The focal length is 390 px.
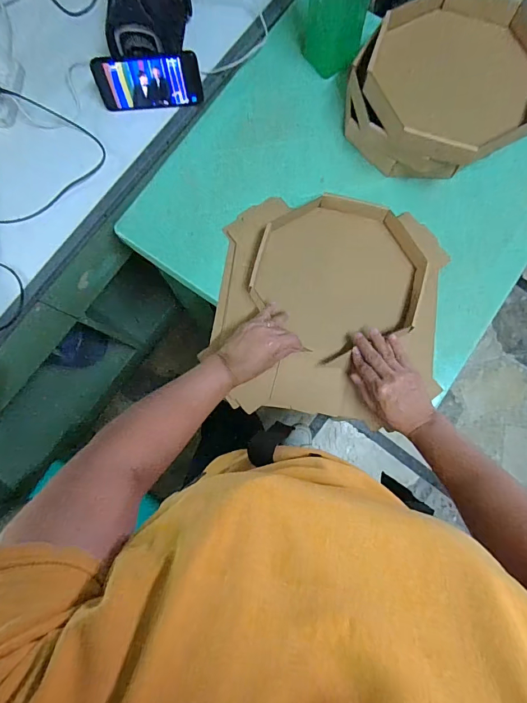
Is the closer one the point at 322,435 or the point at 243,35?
the point at 243,35

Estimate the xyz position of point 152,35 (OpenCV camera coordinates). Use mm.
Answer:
(-170, -484, 597)

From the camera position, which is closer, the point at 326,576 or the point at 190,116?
the point at 326,576

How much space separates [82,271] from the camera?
71.5cm

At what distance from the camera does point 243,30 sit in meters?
0.687

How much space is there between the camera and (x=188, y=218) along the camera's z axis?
66.7 cm

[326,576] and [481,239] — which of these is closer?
[326,576]

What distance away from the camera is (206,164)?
2.209 ft

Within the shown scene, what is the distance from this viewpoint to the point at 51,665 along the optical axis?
0.149 m

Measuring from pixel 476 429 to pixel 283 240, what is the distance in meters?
1.015

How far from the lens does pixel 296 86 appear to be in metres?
0.693

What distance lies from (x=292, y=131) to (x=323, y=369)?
1.409ft

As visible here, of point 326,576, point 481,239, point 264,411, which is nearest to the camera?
point 326,576

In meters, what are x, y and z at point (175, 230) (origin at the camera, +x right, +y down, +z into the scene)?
(-0.150, -0.206, 0.662)

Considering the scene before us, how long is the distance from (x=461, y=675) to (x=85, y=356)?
3.941 ft

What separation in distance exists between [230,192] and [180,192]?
3.36 inches

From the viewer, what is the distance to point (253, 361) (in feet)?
1.681

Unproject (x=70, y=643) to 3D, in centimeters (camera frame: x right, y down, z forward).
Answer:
(-7.7, 11.6, 15.5)

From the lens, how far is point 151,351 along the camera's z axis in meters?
1.323

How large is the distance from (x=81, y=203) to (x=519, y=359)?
1.365 m

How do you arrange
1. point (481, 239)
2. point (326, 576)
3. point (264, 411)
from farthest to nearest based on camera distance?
point (264, 411), point (481, 239), point (326, 576)

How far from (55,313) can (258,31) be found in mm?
623

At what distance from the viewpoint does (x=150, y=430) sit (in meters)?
0.371
